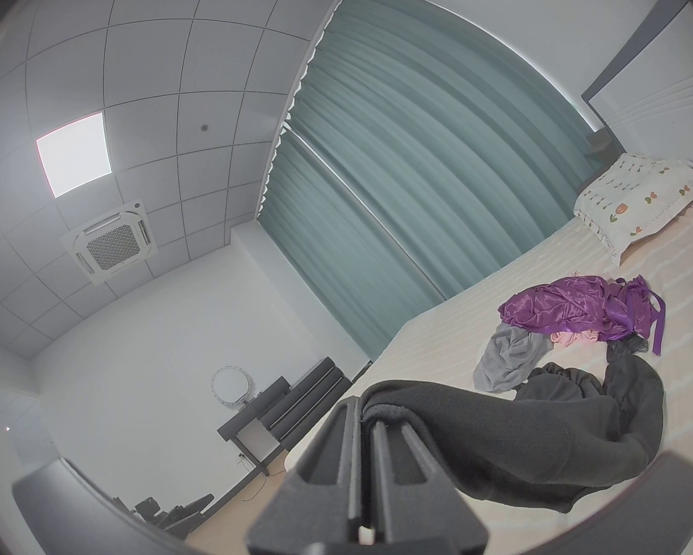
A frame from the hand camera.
With the point at (389, 154) as zero, what's the depth of the point at (279, 278) (metres)? Answer in JSON.
=> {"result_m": 1.46}
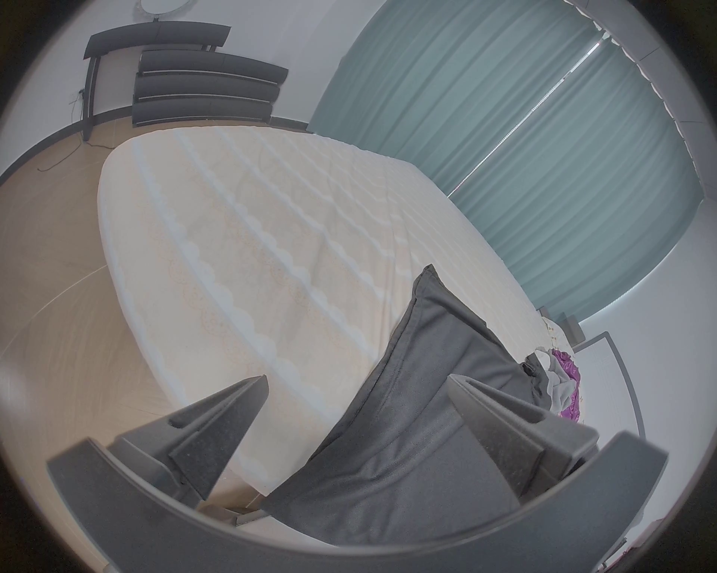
With the point at (370, 428) as zero, what's the depth of the point at (462, 187) (metres)? Answer in JSON.
=> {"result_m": 1.16}
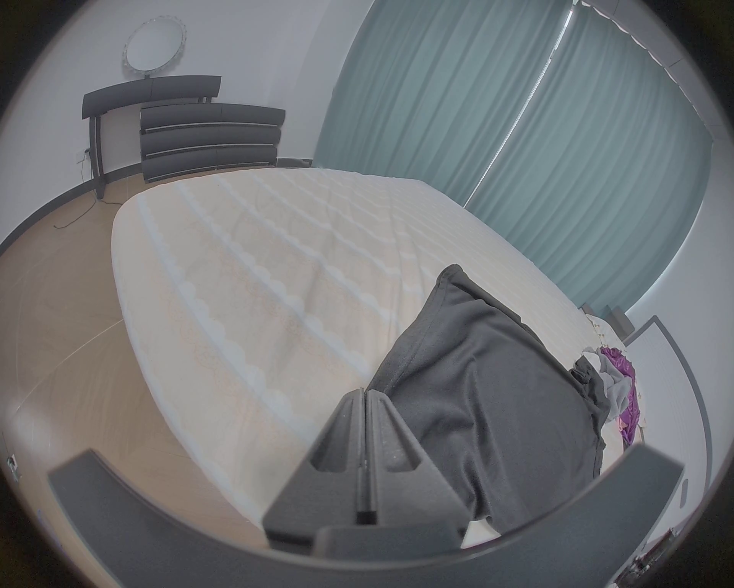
With the point at (512, 412) as zero, what's the depth of the point at (475, 163) (metres)? Answer in JSON.
=> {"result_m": 1.00}
